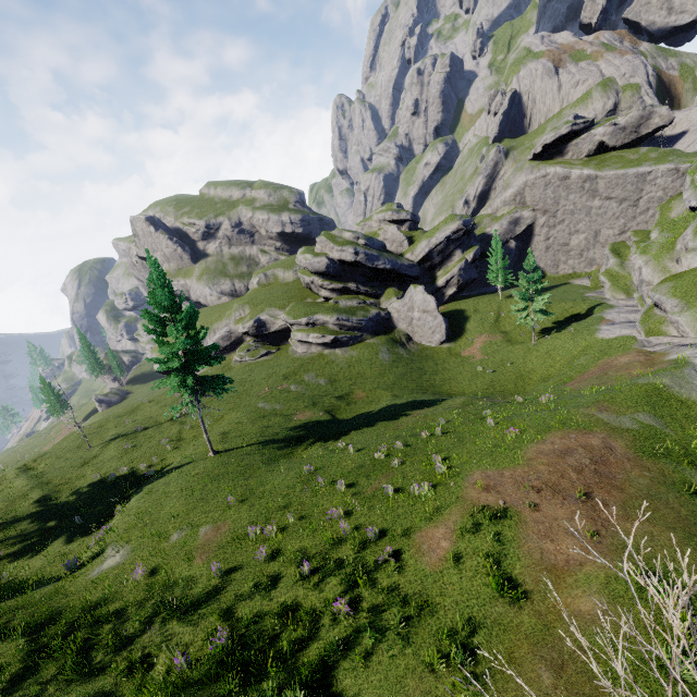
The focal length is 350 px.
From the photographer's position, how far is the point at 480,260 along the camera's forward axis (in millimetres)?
63438

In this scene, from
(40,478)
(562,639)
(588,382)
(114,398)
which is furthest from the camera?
(114,398)

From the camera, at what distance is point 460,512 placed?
1495cm

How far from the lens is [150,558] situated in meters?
17.3

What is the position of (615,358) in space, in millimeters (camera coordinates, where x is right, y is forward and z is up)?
(21877, 28516, -847)

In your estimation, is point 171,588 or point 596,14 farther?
point 596,14

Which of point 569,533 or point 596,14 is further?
point 596,14

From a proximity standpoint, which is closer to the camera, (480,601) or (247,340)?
(480,601)

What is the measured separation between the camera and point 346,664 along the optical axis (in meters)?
10.9

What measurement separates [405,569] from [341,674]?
3.91m

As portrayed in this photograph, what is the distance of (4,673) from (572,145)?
7921 centimetres

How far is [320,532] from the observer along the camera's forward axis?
54.3ft

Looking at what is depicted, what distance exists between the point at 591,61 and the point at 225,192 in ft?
260

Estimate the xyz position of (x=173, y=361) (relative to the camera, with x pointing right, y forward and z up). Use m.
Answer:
(-12.03, 23.98, -0.86)

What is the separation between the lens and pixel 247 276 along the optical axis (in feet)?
229

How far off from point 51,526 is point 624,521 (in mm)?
34050

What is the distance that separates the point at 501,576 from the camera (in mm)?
12148

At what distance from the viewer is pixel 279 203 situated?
73688mm

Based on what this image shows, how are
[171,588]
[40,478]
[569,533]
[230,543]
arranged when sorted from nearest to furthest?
[569,533]
[171,588]
[230,543]
[40,478]

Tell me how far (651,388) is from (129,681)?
2770 centimetres

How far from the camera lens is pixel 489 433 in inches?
845

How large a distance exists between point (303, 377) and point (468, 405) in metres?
20.2

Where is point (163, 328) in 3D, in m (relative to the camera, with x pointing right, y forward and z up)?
(-12.90, 24.36, 1.41)
